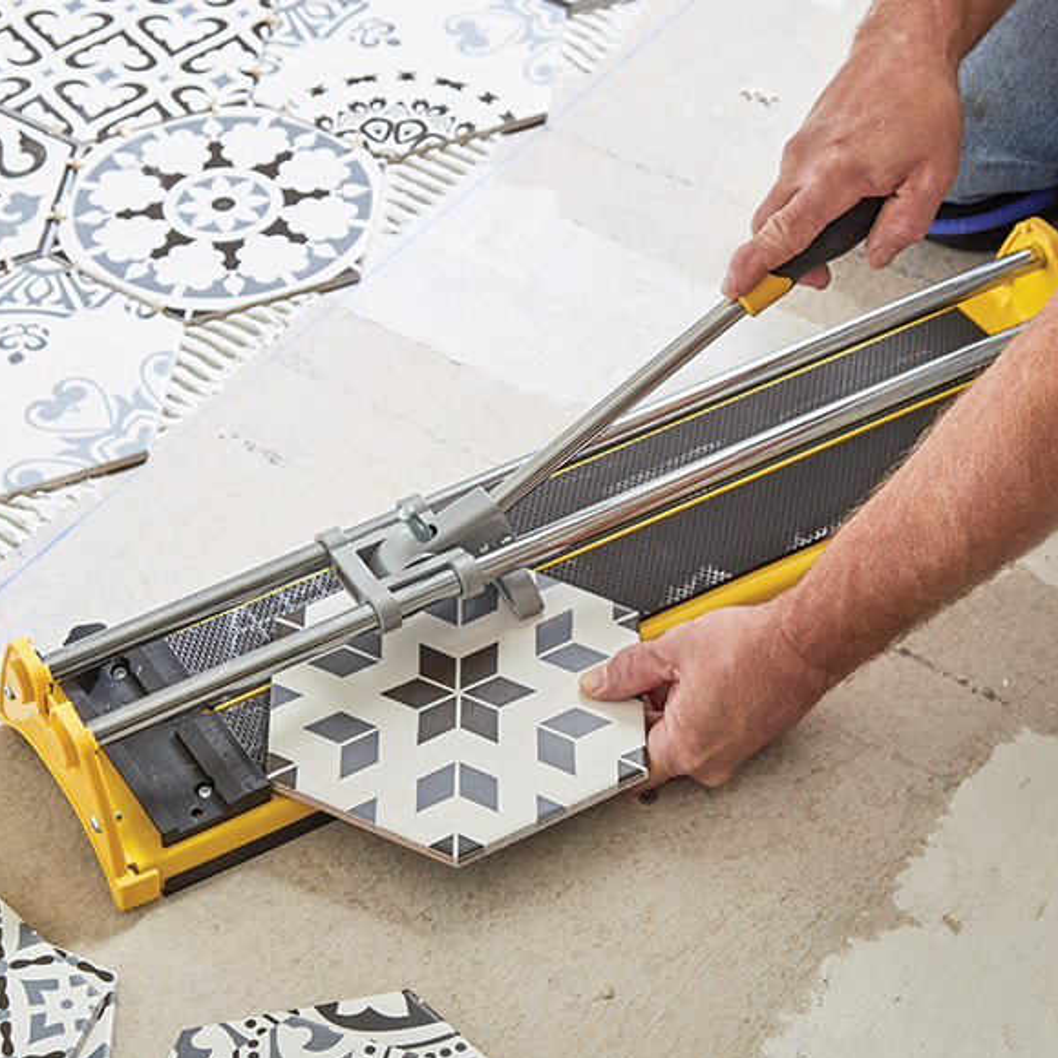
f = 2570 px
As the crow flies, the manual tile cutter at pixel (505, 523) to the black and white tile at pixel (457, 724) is 0.11 metres.
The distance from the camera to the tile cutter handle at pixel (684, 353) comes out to 1.36 metres.
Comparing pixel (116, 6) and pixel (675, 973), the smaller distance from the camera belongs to pixel (675, 973).
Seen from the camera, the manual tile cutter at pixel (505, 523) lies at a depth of 1.40 metres.
